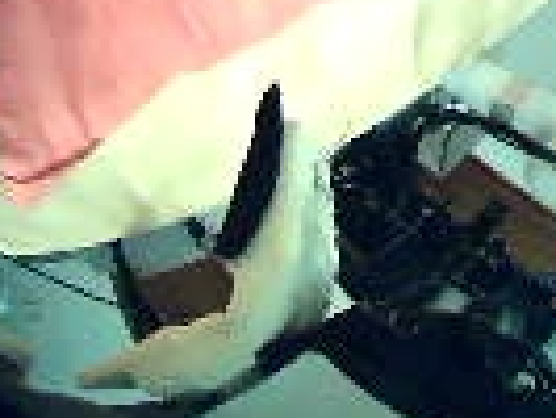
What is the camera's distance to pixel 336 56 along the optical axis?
0.303m

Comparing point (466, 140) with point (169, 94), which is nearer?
point (169, 94)

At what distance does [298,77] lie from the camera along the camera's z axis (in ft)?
0.994

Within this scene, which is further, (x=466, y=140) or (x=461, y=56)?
(x=466, y=140)

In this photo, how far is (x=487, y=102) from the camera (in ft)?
1.599

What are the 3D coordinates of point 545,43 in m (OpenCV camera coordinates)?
(1.102, -0.487, 0.962)

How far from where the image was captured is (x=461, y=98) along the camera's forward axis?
536 mm

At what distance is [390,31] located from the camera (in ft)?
1.014

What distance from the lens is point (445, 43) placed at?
0.389 metres

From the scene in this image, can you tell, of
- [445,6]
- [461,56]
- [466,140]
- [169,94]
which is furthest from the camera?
[466,140]

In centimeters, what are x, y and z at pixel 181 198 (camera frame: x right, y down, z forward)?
(-10.3, -0.3, 39.1)

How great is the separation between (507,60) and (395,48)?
1.298m

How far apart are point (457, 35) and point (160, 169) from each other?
0.431 meters

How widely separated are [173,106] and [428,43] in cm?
32.8

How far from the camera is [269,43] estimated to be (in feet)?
0.828

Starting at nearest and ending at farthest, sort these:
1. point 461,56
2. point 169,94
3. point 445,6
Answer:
point 169,94
point 445,6
point 461,56

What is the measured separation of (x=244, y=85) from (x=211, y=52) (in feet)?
0.301

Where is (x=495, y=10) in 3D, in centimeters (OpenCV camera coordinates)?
(37.3, -27.9, 40.1)

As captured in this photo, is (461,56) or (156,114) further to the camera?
(461,56)

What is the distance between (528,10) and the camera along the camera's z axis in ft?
1.596

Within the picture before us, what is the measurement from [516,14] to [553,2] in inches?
27.93

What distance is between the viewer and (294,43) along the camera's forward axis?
26.4 centimetres

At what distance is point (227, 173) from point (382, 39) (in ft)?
0.750
